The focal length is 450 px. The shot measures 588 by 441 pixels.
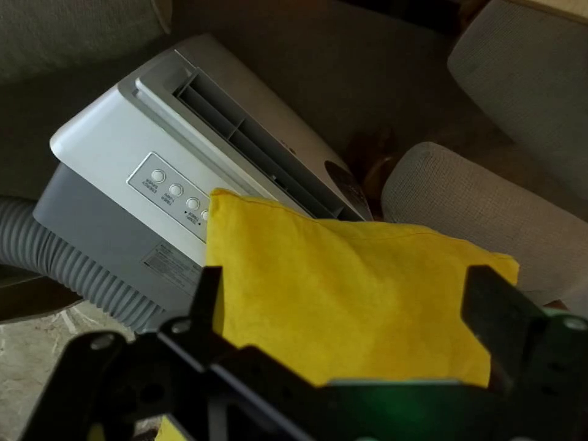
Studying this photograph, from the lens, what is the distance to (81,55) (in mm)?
610

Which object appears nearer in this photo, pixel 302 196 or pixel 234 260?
pixel 234 260

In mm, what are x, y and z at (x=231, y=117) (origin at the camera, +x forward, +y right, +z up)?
(573, -80, 132)

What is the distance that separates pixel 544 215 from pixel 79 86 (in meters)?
1.153

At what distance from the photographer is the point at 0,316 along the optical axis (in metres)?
0.913

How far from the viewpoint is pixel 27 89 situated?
3.758ft

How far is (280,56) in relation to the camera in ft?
3.966

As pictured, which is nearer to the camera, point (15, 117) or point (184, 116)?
point (184, 116)

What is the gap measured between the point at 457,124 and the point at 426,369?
101.9 cm

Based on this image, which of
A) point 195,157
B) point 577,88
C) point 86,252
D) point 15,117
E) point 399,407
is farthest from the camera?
point 15,117

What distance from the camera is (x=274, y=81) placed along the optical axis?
1231 millimetres

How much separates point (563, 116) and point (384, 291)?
75.4 centimetres

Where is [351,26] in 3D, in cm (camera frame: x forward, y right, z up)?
(119.9, 14.8, 51.1)

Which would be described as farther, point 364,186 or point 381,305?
point 364,186

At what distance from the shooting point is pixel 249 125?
57.9cm

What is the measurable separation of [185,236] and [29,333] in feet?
2.032

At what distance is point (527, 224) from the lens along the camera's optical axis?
0.964 metres

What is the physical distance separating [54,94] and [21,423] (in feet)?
2.707

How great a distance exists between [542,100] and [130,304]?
2.991 feet

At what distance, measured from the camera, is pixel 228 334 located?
0.469m

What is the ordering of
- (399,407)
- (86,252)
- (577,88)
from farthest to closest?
(577,88), (86,252), (399,407)

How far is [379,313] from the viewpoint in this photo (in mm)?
462

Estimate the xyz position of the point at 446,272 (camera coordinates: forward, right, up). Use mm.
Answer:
(502, 164, -56)
